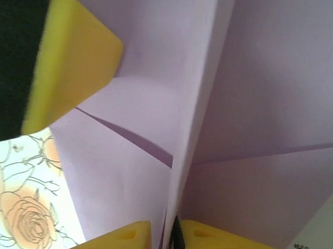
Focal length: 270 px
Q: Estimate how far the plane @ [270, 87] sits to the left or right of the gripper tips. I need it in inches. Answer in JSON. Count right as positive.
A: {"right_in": 1.4}
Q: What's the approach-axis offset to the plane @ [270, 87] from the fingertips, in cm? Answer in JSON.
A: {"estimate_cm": 1.6}
